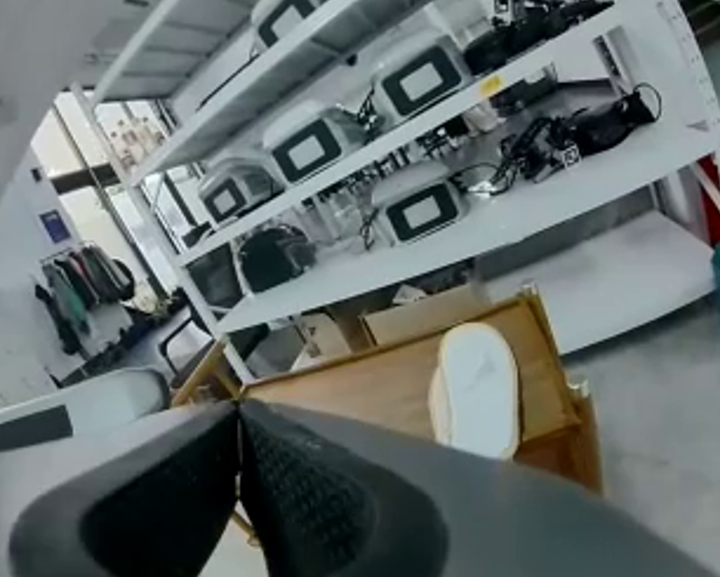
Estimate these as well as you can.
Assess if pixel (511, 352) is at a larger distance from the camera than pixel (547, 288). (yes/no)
No.
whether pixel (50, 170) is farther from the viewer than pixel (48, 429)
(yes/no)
Yes.
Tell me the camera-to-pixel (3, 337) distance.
2.44 meters.
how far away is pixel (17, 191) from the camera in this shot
3.00 meters.
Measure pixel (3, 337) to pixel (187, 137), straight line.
3.36 meters.
